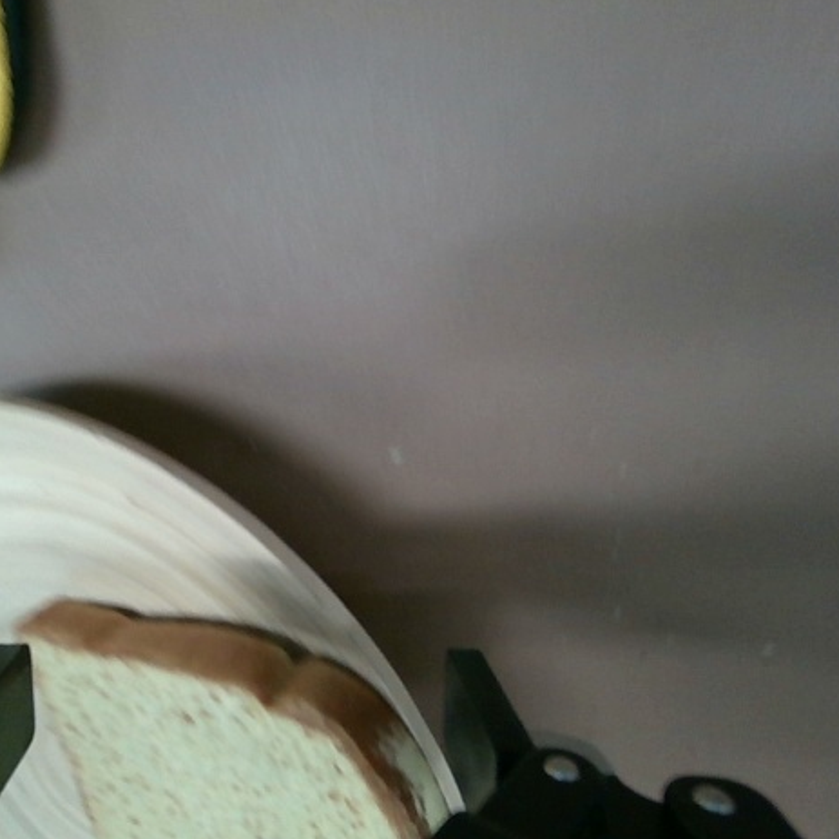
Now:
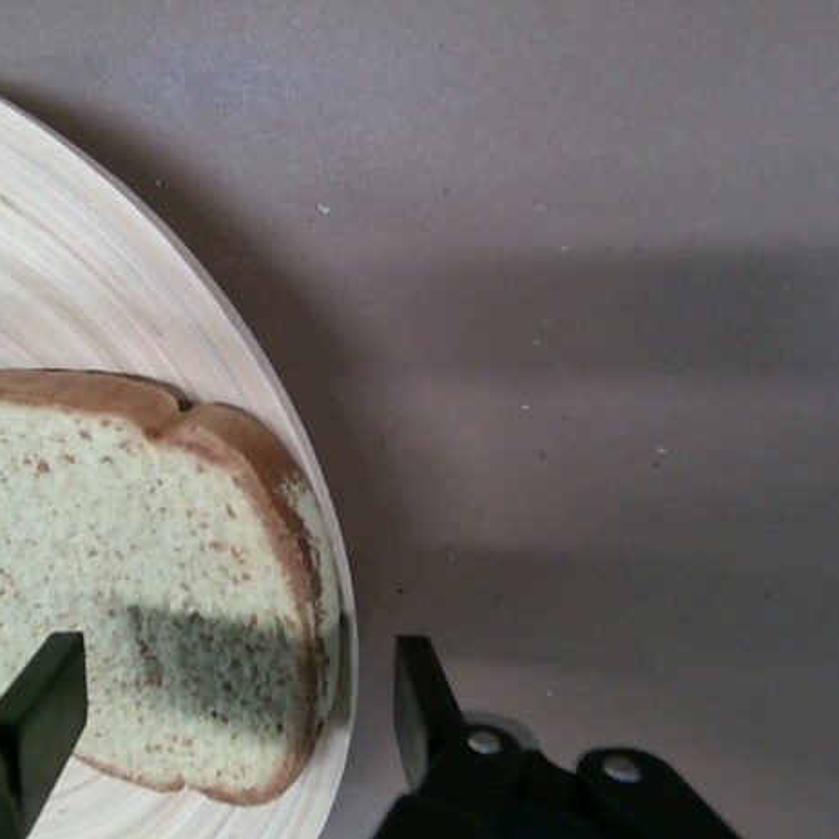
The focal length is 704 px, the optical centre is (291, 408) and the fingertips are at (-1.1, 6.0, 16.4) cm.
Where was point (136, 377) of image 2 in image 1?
[253, 630]
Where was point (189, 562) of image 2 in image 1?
[312, 806]
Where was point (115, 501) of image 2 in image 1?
[246, 750]
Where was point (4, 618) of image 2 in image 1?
[175, 831]
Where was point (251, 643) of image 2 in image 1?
out of view
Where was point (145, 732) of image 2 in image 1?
out of view
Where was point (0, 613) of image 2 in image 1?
[172, 826]
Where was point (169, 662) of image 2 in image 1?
out of view
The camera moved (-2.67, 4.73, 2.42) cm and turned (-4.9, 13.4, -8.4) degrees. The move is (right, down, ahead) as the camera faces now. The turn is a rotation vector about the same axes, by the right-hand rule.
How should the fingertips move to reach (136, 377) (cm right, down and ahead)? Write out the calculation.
Same point in image 1: (253, 630)
Lens distortion: small
With the camera's turn undone = (253, 630) rotated by (4.9, -13.4, 8.4) degrees = (57, 554)
Shift in y = 554 - 377 = 177 px
Pixels from centre = 554 - 408 = 146 px
Depth = (focal length * move down - pixels from centre * move ahead) / shift = (704 * 4.73 - 146 * 2.42) / 177 = (3329.92 - 353.32) / 177 = 2976.6 / 177 = 16.8 cm
Right of the camera = (x - centre x) * depth / focal length = (136 - 291) * 16.8 / 704 = -3.7 cm
Down from the camera = (y - centre y) * depth / focal length = (377 - 408) * 16.8 / 704 = -0.7 cm
From the fingertips = (right, down, depth) - fingertips = (-3.7, -0.7, 16.8) - (-1.1, 6.0, 16.4) = (-2.6, -6.7, 0.4) cm
Between the fingers? no
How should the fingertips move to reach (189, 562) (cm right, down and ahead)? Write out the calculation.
Same point in image 1: (312, 806)
Lens distortion: small
With the camera's turn undone = (312, 806) rotated by (4.9, -13.4, 8.4) degrees = (95, 727)
Shift in y = 727 - 562 = 165 px
Pixels from centre = 727 - 408 = 319 px
Depth = (focal length * move down - pixels from centre * move ahead) / shift = (704 * 4.73 - 319 * 2.42) / 165 = (3329.92 - 771.98) / 165 = 2557.94 / 165 = 15.5 cm
Right of the camera = (x - centre x) * depth / focal length = (189 - 291) * 15.5 / 704 = -2.2 cm
Down from the camera = (y - centre y) * depth / focal length = (562 - 408) * 15.5 / 704 = 3.4 cm
From the fingertips = (right, down, depth) - fingertips = (-2.2, 3.4, 15.5) - (-1.1, 6.0, 16.4) = (-1.1, -2.6, -0.9) cm
Between the fingers? no
